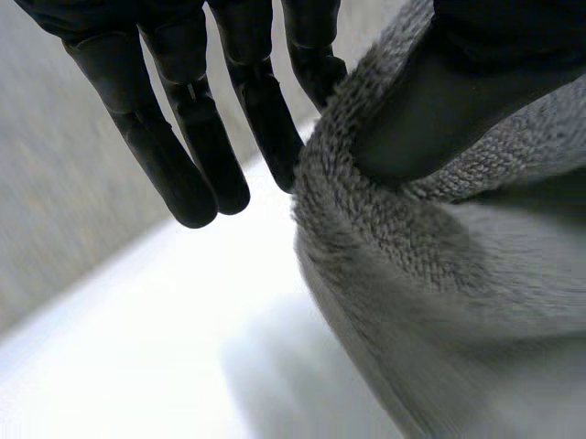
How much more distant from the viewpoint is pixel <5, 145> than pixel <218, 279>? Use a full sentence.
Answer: Relative to pixel <218, 279>, pixel <5, 145> is further back by 0.148 m.
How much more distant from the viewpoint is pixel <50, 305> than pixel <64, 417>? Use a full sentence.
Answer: Relative to pixel <64, 417>, pixel <50, 305> is further back by 0.280 m.
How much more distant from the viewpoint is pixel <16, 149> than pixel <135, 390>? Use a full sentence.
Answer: Relative to pixel <135, 390>, pixel <16, 149> is further back by 0.245 m.
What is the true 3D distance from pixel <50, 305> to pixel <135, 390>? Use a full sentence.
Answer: The distance from pixel <50, 305> to pixel <135, 390> is 0.401 m.
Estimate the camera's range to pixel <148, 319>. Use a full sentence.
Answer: The z-distance from the camera to pixel <148, 319> is 0.383 m.
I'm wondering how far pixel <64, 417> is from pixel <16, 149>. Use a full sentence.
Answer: As the crow flies, pixel <16, 149> to pixel <64, 417> is 0.427 m.
